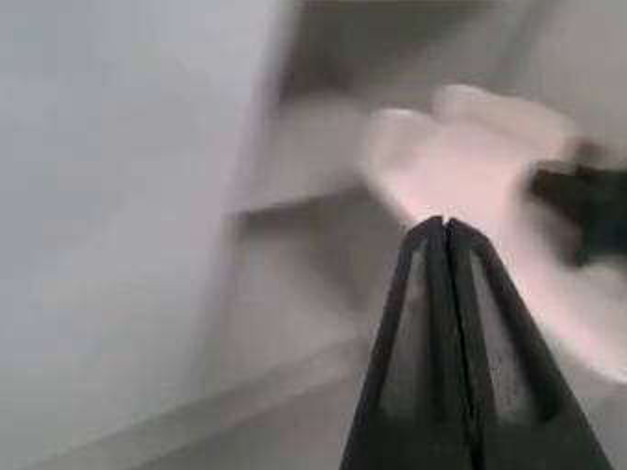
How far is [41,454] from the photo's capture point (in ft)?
1.102

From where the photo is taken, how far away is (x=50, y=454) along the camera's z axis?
34.1 cm

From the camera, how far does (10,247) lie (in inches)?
9.50

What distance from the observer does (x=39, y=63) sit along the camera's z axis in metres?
0.204

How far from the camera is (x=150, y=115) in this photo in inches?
9.28

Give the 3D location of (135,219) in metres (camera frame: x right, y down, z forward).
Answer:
(-0.072, -0.006, 0.264)

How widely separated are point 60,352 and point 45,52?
5.69 inches

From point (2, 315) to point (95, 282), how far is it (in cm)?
3.6

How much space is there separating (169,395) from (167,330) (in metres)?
0.062

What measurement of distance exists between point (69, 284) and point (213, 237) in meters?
0.064

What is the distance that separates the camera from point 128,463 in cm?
39.3

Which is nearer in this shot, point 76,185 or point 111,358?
point 76,185

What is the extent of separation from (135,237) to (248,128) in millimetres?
67

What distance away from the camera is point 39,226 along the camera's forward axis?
0.794 feet

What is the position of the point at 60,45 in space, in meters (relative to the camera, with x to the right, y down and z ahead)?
(-0.078, -0.059, 0.204)

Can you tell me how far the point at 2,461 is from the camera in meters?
0.323

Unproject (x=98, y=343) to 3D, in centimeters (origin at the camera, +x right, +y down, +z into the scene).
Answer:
(-10.0, 5.2, 30.1)

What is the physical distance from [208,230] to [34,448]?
6.08 inches

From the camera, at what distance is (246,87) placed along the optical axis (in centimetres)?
24.8
